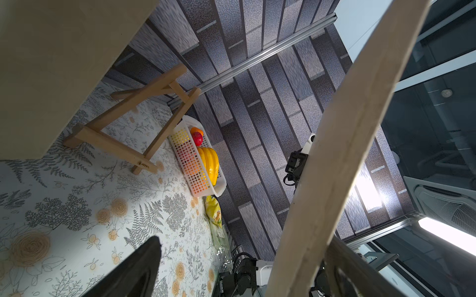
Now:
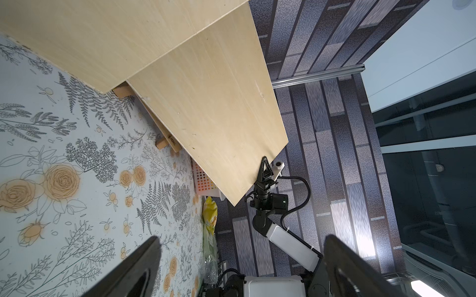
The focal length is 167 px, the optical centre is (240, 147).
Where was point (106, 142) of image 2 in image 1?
[71, 193]
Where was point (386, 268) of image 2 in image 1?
[394, 213]
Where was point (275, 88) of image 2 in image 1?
[248, 68]
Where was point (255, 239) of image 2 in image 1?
[264, 219]
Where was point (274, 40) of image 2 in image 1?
[226, 23]
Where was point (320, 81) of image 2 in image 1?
[293, 45]
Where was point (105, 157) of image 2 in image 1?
[73, 206]
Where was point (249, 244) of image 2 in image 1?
[259, 225]
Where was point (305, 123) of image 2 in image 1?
[286, 95]
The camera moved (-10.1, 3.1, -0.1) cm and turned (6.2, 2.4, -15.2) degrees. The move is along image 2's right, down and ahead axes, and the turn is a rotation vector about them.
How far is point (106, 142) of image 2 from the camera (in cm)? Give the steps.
In image 1: (71, 193)
Lens distortion: small
With the camera's turn undone = (71, 193) rotated by (-6.2, -2.4, 15.2) degrees = (43, 165)
Shift in x = 43 - 106 = -63 px
Pixels from centre = 43 - 240 = -197 px
Depth = (focal length * move right - pixels from centre * move ahead) / shift = (167 * (-10.1) - (-197) * (-0.1)) / (-63) = (-1686.7 - 19.7) / (-63) = -1706.4 / (-63) = 27.1 cm
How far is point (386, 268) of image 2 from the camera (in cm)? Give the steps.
In image 1: (394, 213)
Lens distortion: small, but non-square pixels can throw off triangulation
Estimated depth ~ 83.3 cm
